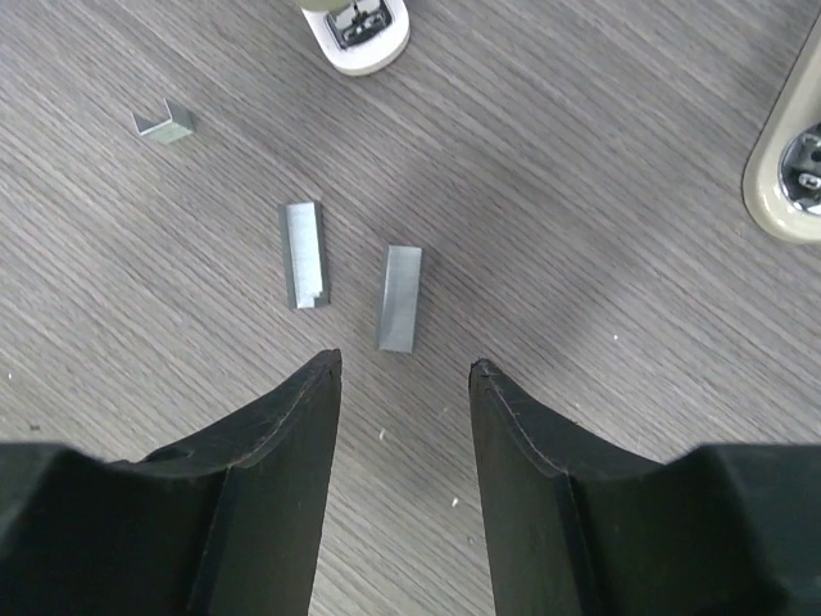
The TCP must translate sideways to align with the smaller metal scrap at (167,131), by 3 inches to the left.
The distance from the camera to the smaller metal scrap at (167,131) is 6 inches.
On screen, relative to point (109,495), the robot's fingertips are higher.
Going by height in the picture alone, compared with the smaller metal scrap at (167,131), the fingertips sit lower.
